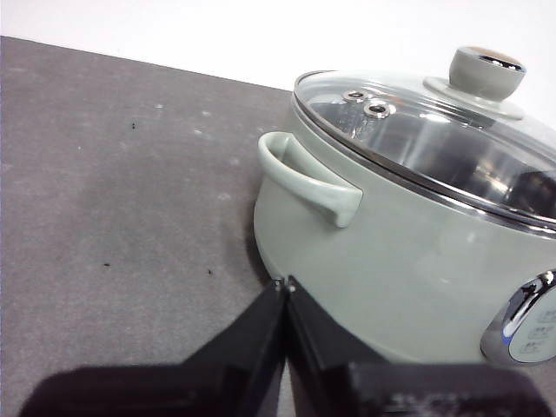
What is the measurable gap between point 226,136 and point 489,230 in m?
0.39

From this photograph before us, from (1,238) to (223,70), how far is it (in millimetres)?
555

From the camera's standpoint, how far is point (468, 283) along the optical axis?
205 millimetres

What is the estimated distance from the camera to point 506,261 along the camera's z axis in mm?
198

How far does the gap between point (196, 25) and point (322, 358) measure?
0.73 meters

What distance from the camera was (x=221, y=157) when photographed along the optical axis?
470 millimetres

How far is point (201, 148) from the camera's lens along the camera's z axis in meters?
0.48

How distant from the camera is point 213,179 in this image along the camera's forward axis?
0.42m

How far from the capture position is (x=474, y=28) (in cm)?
81.3

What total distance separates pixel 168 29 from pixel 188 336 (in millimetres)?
603

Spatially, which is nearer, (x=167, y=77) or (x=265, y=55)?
(x=167, y=77)

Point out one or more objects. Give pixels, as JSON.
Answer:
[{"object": "clear glass lid", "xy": [434, 148]}]

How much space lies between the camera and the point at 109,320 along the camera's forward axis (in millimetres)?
251

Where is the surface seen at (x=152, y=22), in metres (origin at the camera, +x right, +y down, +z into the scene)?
(-0.225, -0.319, 0.677)

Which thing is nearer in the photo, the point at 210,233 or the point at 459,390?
the point at 459,390

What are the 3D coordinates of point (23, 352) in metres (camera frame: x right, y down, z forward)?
(-0.146, 0.080, 0.221)

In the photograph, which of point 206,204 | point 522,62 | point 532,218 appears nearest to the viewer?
point 532,218

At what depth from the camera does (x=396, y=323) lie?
22.6 cm
